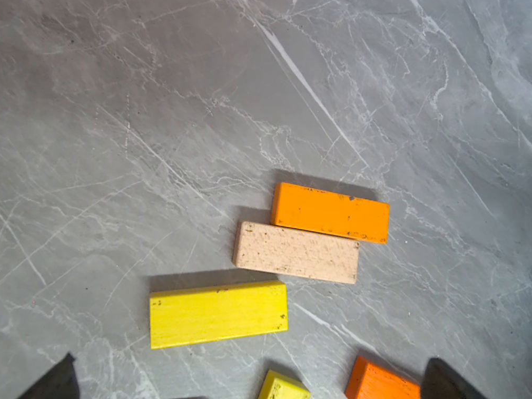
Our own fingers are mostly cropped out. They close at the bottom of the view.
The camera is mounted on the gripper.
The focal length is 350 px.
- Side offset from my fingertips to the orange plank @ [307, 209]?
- Right by 3.8 cm.
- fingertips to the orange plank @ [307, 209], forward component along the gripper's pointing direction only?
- 14.8 cm.
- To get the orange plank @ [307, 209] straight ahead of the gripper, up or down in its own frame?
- Down.
